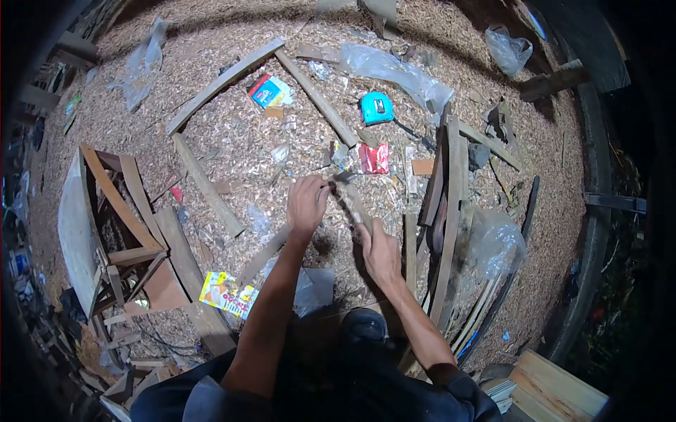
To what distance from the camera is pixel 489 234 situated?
328mm

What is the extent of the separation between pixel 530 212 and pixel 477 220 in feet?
1.05

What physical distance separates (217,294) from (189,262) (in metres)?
0.10

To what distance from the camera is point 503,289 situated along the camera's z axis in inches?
21.64

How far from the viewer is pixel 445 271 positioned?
18.07 inches

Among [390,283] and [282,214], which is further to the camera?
[282,214]

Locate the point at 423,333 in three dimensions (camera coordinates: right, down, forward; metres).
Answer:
(0.165, 0.223, 0.326)

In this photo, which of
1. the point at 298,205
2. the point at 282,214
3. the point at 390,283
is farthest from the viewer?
the point at 282,214

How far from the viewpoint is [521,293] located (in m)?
0.60

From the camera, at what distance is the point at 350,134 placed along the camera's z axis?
448 millimetres

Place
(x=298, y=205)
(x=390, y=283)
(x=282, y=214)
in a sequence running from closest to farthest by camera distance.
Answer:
(x=390, y=283), (x=298, y=205), (x=282, y=214)

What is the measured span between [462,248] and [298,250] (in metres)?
0.37

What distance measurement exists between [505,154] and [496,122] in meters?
0.11

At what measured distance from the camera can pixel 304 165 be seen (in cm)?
46.5

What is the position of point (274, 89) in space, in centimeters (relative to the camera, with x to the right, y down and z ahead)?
(-13.6, -28.3, 43.4)

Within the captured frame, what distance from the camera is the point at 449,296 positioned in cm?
45.6

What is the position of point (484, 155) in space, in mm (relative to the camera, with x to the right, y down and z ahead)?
(401, -147, 460)

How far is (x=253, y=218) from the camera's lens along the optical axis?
45.6 centimetres

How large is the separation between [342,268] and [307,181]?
219 millimetres

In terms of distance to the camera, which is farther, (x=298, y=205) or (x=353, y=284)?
(x=353, y=284)

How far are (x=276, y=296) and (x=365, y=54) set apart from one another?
579 mm

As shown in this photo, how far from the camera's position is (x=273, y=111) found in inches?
17.80
